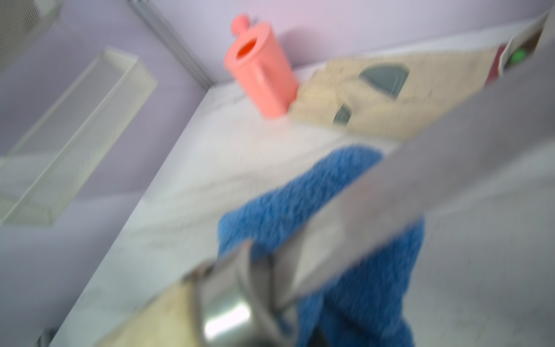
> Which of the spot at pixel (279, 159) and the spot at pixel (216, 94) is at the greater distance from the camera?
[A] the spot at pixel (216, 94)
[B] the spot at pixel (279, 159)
[A] the spot at pixel (216, 94)
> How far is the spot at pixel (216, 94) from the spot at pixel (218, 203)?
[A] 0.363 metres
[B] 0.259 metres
[A] 0.363 metres
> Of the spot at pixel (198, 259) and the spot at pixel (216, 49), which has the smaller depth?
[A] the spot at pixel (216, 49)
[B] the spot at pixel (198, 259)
[B] the spot at pixel (198, 259)
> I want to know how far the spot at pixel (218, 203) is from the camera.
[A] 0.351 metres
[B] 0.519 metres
[A] 0.351 metres
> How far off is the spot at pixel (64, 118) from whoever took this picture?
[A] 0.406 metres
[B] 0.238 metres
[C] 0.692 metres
[A] 0.406 metres
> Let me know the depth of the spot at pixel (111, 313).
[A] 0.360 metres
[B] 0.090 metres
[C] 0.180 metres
[A] 0.360 metres
